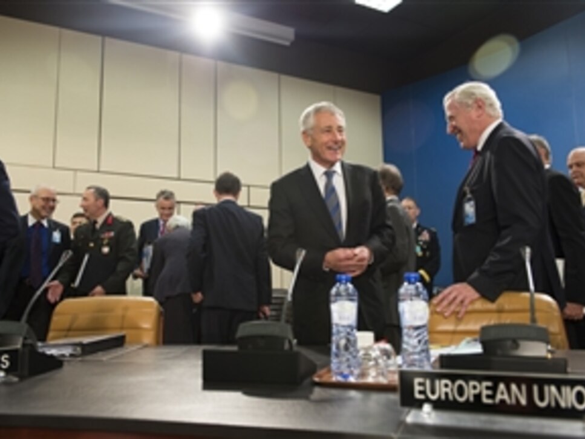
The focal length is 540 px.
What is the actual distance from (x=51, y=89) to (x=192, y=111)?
133 centimetres

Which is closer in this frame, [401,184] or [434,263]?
[401,184]

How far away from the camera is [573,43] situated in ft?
14.7

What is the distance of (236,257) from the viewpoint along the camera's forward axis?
2.91 metres

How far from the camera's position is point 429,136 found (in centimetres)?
572

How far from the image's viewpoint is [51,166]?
4788 millimetres

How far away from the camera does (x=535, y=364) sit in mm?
768

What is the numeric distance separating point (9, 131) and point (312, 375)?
4568 millimetres

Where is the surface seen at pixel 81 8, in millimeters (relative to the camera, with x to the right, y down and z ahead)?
(-1937, -1942, 4918)

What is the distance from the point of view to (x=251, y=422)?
637 millimetres

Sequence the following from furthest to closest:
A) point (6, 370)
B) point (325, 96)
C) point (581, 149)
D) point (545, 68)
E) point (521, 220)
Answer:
point (325, 96) > point (545, 68) > point (581, 149) > point (521, 220) > point (6, 370)

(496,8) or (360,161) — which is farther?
(360,161)

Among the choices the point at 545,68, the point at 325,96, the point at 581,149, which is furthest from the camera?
the point at 325,96

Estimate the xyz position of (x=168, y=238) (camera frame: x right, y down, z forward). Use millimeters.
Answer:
(-798, 121, 3440)

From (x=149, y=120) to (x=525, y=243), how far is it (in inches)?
173

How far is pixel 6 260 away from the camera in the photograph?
3475 mm

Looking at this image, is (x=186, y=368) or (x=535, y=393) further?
(x=186, y=368)

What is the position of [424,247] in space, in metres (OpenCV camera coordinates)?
(1.20, 0.26, 4.87)

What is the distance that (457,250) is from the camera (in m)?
1.80

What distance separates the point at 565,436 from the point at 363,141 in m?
5.98

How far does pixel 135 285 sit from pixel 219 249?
8.02 feet

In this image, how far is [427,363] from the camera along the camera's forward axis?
97 cm

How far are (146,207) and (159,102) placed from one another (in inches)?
42.4
